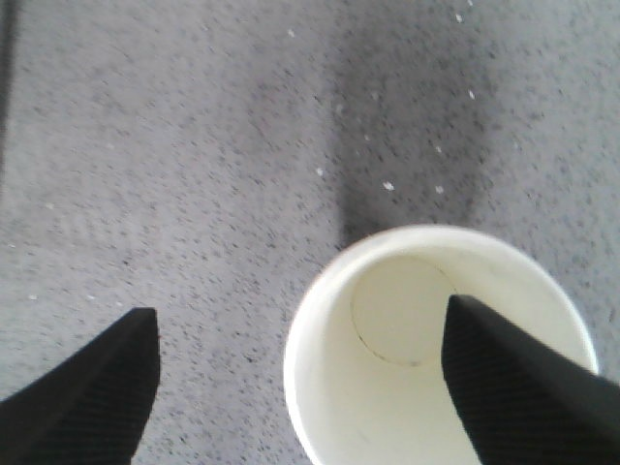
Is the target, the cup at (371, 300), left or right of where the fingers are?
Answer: Right
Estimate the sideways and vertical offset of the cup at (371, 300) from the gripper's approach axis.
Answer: Right 40mm and down 69mm
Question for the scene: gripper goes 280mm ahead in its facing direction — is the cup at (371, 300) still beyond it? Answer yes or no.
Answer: No
